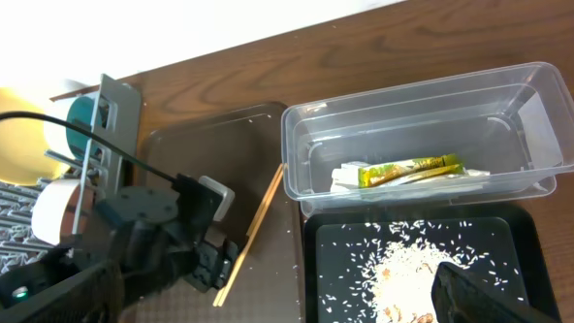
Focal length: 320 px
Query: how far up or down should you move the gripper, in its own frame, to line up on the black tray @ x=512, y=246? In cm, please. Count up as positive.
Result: -16.9
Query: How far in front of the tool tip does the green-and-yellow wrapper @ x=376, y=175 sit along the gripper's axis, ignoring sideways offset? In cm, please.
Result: 31.8
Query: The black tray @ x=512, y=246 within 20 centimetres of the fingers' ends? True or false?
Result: False.
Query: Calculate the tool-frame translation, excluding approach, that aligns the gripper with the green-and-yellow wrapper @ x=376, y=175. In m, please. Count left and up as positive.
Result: [-0.138, -0.109]
